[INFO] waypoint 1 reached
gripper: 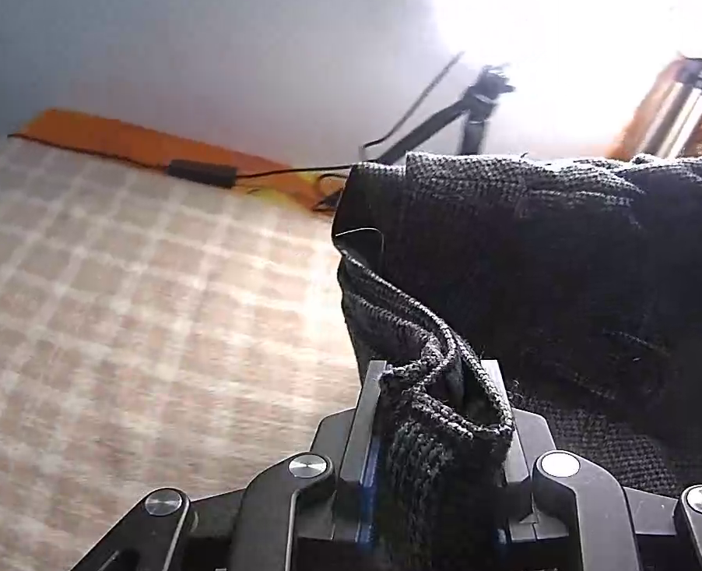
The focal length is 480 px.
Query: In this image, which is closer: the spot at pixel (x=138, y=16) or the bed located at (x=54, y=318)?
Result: bed located at (x=54, y=318)
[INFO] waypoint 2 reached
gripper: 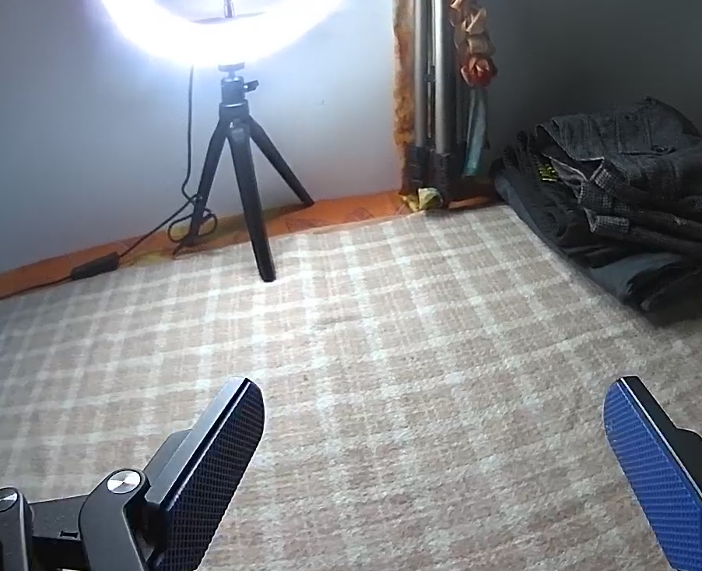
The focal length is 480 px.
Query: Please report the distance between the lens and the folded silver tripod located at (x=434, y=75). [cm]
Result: 47.6
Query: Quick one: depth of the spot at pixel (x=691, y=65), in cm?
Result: 52.9
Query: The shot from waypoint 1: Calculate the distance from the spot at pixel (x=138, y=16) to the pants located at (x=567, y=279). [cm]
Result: 44.8
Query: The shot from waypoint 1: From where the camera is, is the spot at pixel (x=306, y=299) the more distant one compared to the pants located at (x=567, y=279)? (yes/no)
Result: yes
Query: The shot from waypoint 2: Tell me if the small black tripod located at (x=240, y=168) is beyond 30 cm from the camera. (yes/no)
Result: yes
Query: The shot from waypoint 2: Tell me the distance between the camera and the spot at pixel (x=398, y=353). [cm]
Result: 36.7
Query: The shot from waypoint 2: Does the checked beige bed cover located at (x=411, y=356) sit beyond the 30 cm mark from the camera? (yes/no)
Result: yes
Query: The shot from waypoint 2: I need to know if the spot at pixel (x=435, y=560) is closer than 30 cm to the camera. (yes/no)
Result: yes
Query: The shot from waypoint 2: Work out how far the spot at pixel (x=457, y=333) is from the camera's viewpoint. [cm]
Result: 37.6
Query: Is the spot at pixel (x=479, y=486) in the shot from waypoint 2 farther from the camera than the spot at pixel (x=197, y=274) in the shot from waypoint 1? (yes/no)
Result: no
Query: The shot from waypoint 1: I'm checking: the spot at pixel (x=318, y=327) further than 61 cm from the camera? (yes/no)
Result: no
